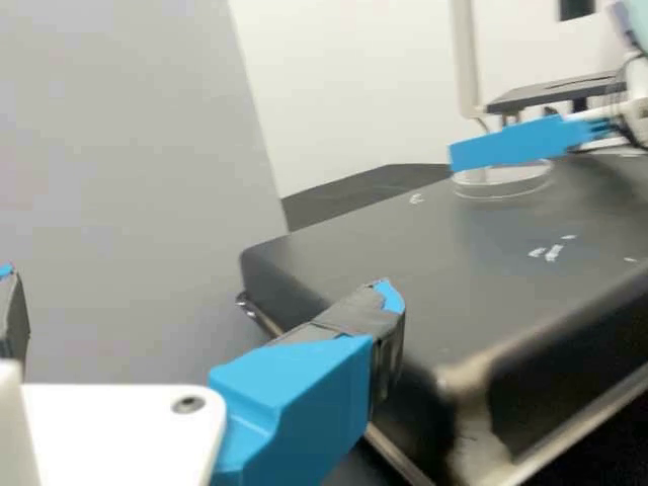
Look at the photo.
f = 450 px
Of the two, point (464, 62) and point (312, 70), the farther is point (312, 70).
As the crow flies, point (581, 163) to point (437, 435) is 12 inches.
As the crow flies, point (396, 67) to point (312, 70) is 8 inches.
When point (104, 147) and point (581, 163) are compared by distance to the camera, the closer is point (104, 147).
